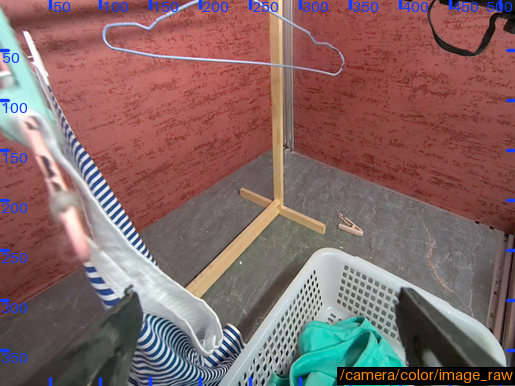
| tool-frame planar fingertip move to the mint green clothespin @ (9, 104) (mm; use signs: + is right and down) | -104, -59 |
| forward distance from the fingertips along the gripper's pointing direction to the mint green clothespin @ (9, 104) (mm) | 38 |
